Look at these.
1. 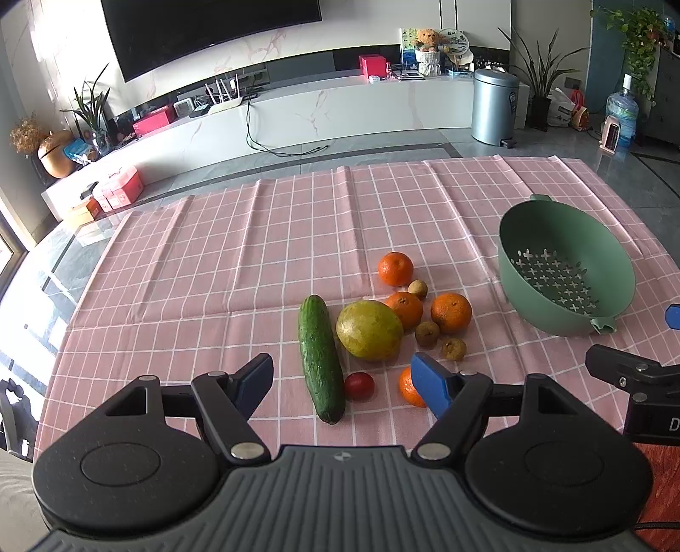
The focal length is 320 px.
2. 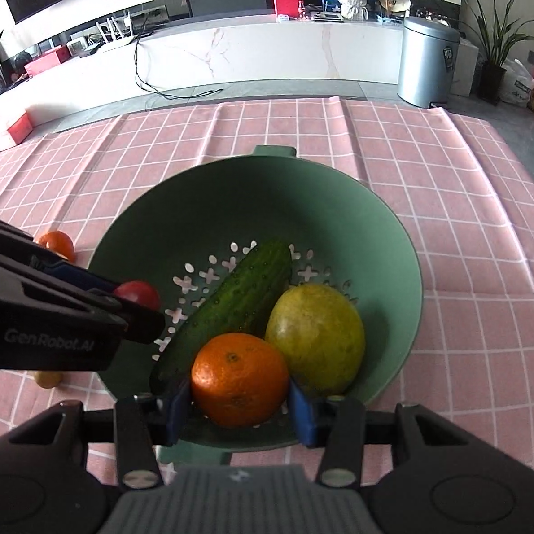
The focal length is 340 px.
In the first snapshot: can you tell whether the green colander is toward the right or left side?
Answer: right
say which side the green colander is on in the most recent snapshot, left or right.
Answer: left
